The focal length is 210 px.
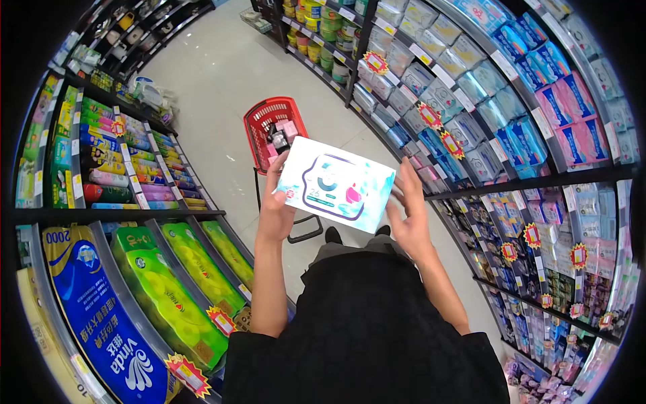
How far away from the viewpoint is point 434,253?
33.6cm

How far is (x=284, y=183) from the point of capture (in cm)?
29.1

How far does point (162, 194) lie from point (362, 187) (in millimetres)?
1093

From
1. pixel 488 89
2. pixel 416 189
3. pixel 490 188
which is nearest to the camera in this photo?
pixel 416 189

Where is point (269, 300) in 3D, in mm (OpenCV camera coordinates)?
(-110, 157, 353)

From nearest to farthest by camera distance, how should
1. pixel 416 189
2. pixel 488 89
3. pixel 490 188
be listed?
pixel 416 189 → pixel 488 89 → pixel 490 188

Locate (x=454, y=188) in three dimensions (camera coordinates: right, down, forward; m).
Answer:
(0.716, -0.154, 1.022)

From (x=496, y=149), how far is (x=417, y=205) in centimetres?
59.2

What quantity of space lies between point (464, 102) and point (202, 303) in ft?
4.013

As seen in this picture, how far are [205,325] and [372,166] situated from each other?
74.4 cm

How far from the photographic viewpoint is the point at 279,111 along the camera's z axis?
1.192 meters

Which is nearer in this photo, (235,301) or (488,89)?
(488,89)

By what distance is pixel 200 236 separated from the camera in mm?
990

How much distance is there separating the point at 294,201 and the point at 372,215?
0.369 feet

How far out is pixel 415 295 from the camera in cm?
35.0

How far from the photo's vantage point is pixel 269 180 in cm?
33.7

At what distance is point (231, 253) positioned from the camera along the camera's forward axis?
1149 mm

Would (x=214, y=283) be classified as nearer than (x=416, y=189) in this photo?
No

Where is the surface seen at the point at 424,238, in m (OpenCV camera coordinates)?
(0.154, 0.036, 0.312)

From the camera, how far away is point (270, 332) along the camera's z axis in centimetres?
33.6

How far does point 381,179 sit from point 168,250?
2.674ft

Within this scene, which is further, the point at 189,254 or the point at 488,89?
the point at 189,254

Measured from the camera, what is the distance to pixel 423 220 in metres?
0.303
